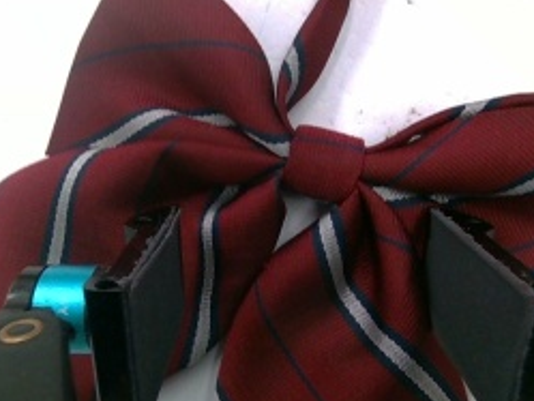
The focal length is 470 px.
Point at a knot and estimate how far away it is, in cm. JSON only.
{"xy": [324, 164], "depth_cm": 9.7}
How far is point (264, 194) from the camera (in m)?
0.100
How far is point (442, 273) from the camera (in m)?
0.082
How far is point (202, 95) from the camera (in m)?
0.105
